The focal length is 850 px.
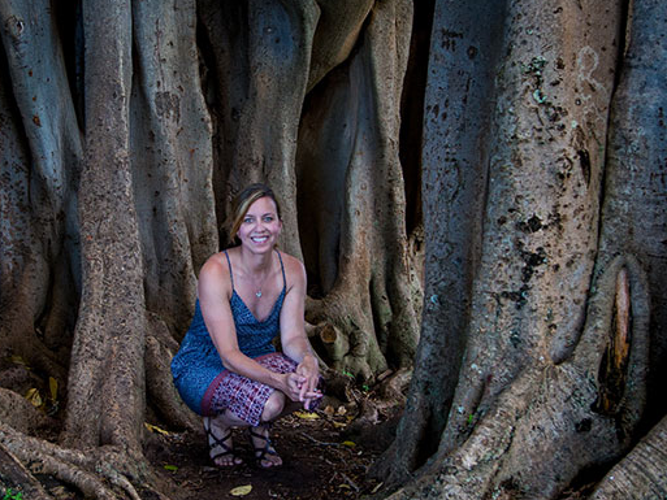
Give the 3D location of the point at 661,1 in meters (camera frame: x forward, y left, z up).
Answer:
(3.18, -1.17, 0.90)

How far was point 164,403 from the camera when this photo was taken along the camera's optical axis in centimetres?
475

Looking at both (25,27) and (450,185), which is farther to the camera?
(25,27)

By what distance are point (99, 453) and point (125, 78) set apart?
2.21m

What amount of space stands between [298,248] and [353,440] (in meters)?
1.93

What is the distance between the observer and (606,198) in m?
3.25

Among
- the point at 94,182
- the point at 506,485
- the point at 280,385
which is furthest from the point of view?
the point at 94,182

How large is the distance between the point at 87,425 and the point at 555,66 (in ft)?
8.33

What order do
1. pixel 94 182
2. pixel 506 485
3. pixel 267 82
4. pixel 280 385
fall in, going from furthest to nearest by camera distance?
pixel 267 82, pixel 94 182, pixel 280 385, pixel 506 485

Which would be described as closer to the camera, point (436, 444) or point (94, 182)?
point (436, 444)

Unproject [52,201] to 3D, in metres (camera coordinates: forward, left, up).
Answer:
(5.09, 1.72, 0.29)

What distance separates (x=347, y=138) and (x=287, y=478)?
3.41 m

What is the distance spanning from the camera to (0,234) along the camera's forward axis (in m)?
5.08

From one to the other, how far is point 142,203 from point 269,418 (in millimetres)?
2117

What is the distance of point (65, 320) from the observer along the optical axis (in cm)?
515

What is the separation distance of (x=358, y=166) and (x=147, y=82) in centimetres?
189

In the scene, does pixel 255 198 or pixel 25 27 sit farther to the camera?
pixel 25 27

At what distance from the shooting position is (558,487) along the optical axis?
2.92 m

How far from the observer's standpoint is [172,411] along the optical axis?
473 centimetres

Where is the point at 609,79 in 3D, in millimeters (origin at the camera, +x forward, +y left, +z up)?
(3315, -1034, 643)

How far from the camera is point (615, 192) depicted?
3.23 meters

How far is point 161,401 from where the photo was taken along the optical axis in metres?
4.76

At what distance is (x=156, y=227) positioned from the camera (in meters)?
5.43
